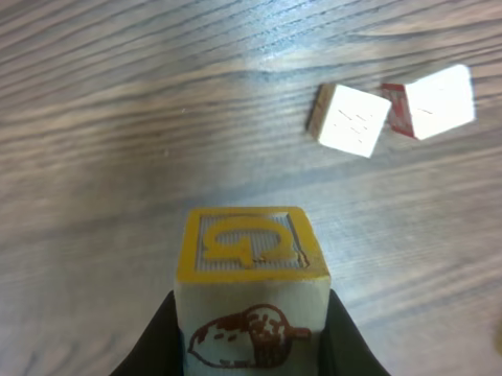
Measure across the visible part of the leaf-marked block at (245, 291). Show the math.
Actual span ≈ 3.4 cm
Edge pixels: (175, 291), (328, 291)
Span in pixels = 328 - 175 = 153 px
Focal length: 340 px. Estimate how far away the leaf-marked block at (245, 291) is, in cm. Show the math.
Depth = focal length × actual span / span in pixels = 340 × 3.4 / 153 = 7.6 cm
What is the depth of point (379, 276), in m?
0.241
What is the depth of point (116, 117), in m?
0.196
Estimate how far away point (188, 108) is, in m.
0.196
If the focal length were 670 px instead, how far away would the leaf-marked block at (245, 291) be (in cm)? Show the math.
Depth = focal length × actual span / span in pixels = 670 × 3.4 / 153 = 14.9 cm
